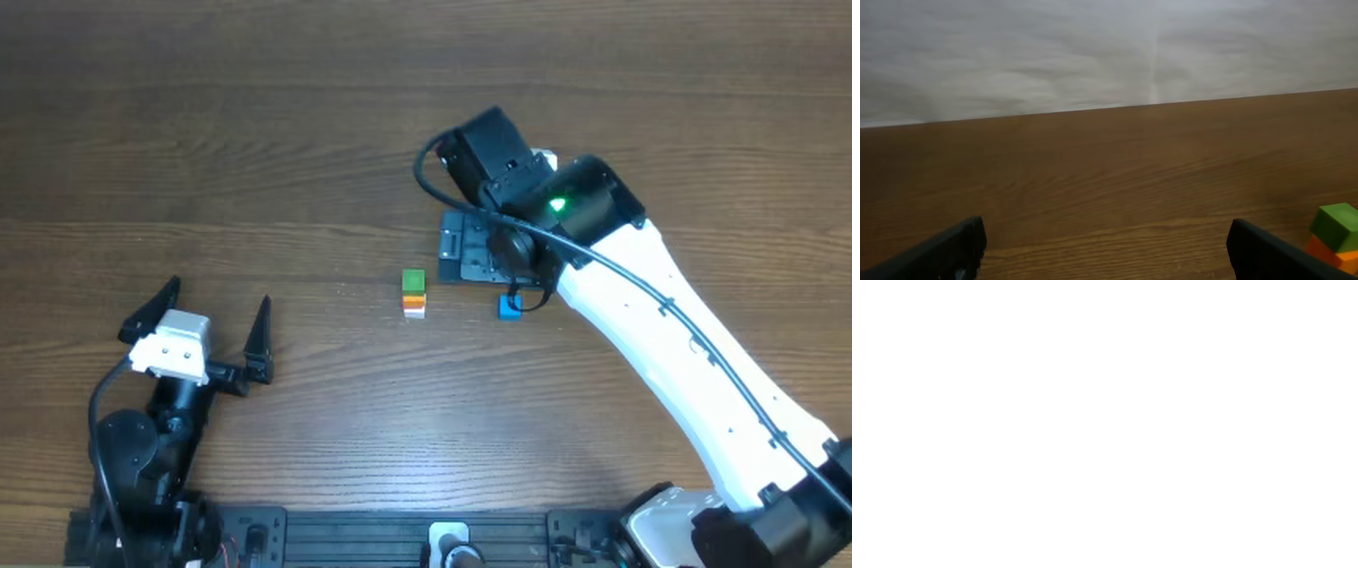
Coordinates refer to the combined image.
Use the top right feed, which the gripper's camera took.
Query: What's the approach distance from the fingertips to the green cube at (1336,226)?
[A] 14cm
[B] 9cm
Result: [B]
Query: need to line the fingers up with the green cube at (1336,226), which way, left or right?
[A] left
[B] right
Result: [B]
